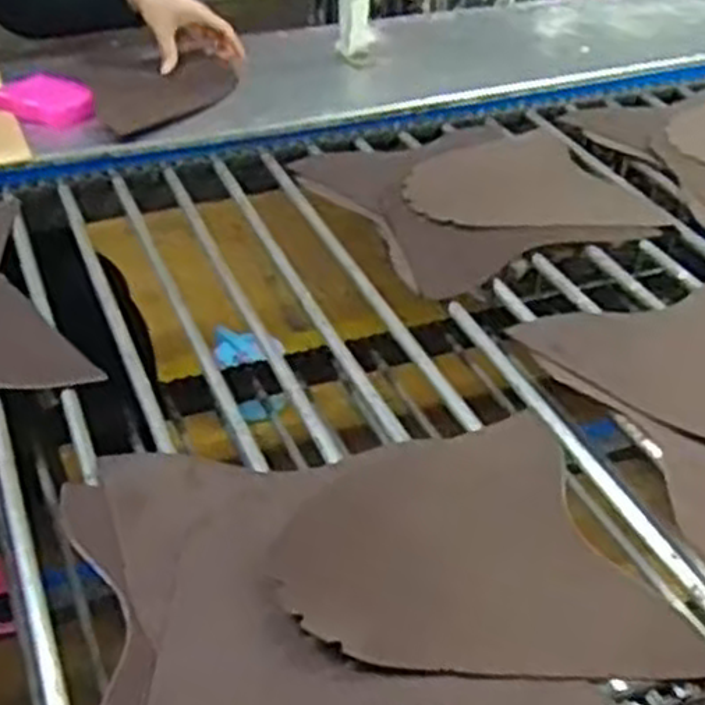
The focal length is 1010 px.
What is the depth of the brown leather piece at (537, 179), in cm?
110.2
